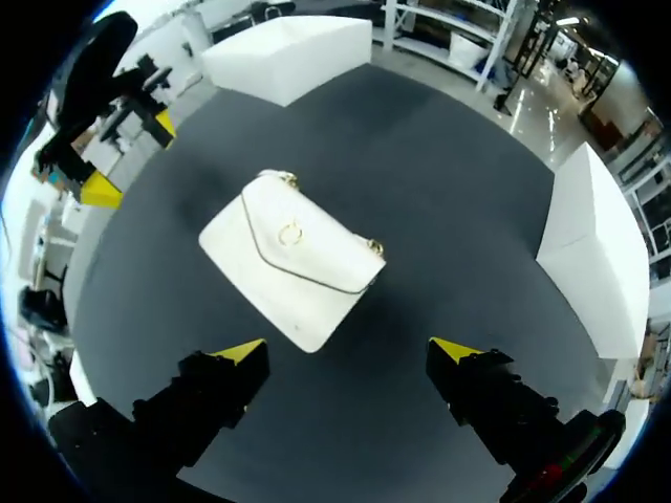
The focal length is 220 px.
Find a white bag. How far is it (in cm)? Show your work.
Pixel: (293, 258)
Opposite edges: (251, 303), (324, 211)
Span in the image = √((324 - 251)² + (303 - 211)²) = 117 px
Actual span ≈ 13.0 cm
Depth = focal length · actual span / span in the image = 220 · 13.0 / 117 = 24.4 cm
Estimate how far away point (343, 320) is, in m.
0.268
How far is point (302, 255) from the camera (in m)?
0.230
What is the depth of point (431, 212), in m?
0.305
